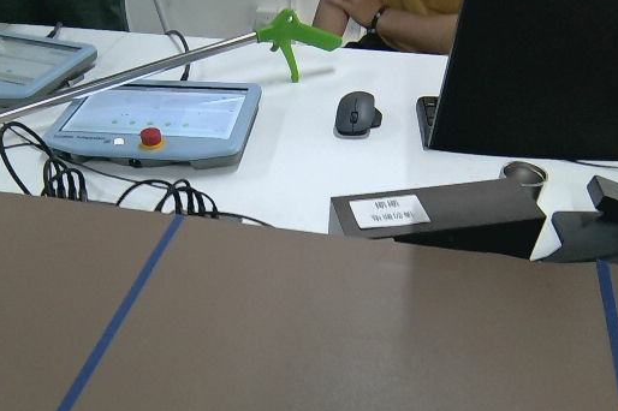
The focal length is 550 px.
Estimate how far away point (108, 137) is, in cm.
80.2
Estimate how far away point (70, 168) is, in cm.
76.5
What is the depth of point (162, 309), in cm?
47.5
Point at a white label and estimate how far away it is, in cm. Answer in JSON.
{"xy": [388, 210], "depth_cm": 60.7}
